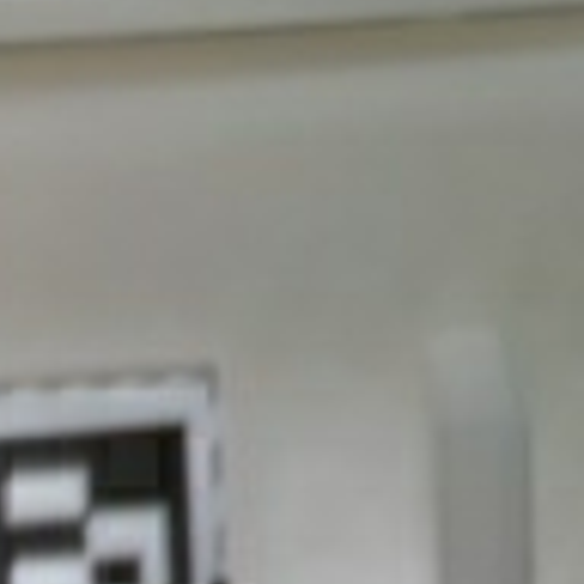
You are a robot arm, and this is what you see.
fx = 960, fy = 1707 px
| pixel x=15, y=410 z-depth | 9.6 centimeters |
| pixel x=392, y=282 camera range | 9.1 centimeters |
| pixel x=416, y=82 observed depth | 8.8 centimeters |
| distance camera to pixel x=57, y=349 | 9.5 centimeters |
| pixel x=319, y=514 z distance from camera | 9.5 centimeters |
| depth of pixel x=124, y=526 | 9.7 centimeters |
